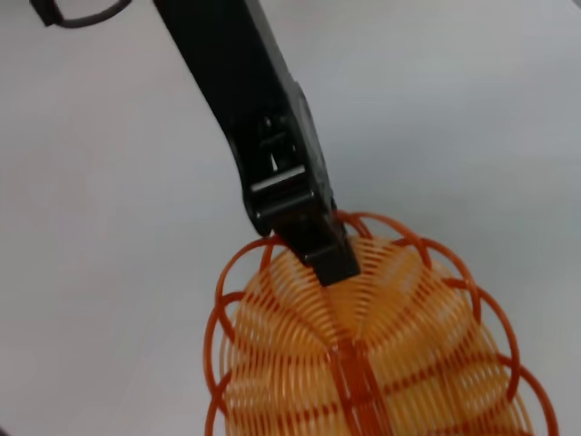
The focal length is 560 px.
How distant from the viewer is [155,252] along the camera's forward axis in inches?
16.26

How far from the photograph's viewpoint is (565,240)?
40.8cm

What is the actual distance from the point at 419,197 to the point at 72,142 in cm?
26.7

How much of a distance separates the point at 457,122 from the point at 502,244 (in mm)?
99

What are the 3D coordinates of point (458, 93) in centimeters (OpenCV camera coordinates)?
(14.2, -9.3, 44.0)

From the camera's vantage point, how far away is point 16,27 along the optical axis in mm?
453

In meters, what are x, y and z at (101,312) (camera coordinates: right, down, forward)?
(-0.123, 0.071, 0.399)

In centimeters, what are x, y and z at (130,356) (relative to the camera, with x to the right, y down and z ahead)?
(-10.0, 9.9, 39.0)

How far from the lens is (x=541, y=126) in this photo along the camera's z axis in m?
0.431

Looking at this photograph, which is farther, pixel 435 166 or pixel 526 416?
pixel 435 166

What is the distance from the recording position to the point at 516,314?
39.2 centimetres

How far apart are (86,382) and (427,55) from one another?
35.0 cm

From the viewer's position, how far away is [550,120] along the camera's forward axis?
43.2cm

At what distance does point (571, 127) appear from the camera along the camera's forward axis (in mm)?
430

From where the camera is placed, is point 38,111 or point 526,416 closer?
point 526,416

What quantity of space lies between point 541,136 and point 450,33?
0.355ft

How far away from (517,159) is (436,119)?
67 millimetres

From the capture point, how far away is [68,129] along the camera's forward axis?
0.436m

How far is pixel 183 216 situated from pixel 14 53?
19.2 centimetres

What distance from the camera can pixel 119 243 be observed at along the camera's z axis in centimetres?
41.6
